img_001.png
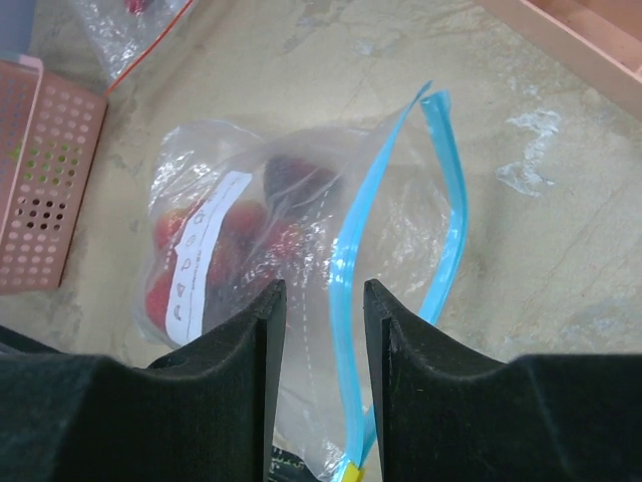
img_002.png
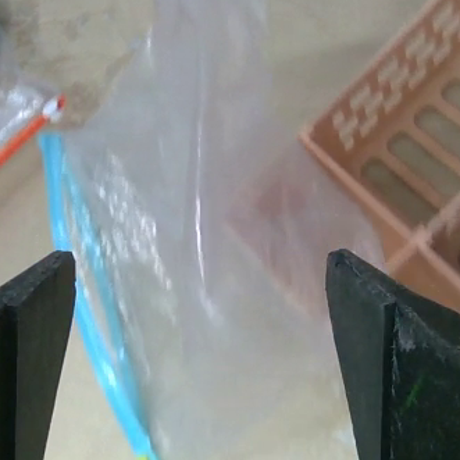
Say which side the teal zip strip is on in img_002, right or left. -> Left.
